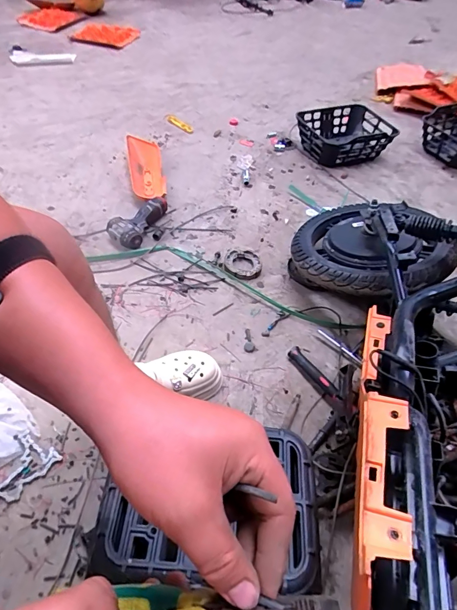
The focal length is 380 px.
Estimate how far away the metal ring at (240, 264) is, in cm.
106.1
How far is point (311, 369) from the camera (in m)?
0.838
